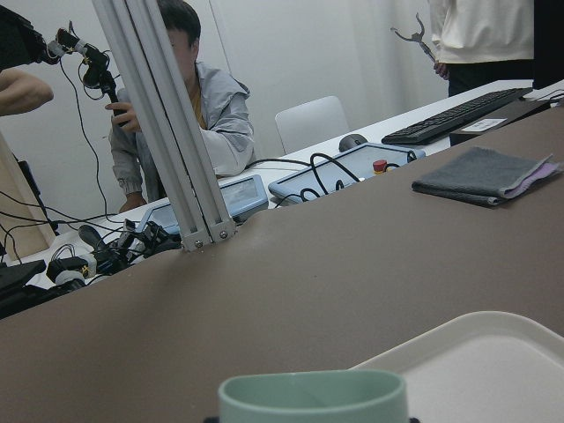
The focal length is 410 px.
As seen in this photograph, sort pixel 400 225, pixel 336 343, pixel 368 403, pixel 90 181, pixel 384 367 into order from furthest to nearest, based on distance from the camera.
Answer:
pixel 90 181 > pixel 400 225 > pixel 336 343 > pixel 384 367 > pixel 368 403

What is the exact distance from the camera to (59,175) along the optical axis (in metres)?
2.231

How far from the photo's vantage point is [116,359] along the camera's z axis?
13.95 inches

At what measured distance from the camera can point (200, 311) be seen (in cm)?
39.1

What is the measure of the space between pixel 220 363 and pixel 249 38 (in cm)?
230.7

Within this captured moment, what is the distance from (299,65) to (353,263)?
225.6 cm

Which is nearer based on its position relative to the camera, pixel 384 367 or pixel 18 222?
pixel 384 367

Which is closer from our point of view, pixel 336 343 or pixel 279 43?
pixel 336 343

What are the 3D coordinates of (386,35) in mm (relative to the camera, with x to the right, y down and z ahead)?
(618, -1061, 2435)

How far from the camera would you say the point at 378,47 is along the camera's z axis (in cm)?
244.7

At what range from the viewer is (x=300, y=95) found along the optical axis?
2504 millimetres

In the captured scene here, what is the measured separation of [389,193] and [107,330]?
369mm

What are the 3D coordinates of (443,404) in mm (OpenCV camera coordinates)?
(92, 108, 233)

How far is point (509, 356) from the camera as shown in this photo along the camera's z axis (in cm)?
25.0

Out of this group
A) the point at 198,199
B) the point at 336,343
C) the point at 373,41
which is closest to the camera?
the point at 336,343

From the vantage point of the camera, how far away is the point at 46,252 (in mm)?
1026

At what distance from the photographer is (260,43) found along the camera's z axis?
7.730ft

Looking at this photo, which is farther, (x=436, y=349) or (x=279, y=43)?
(x=279, y=43)

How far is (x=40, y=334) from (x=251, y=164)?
90.4cm

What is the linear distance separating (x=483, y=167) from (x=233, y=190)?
0.609m

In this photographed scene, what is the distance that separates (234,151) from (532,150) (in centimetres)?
82.5

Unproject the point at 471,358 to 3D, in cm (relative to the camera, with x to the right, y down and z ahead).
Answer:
(11.9, 9.1, 25.7)

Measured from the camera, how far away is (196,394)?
292 millimetres
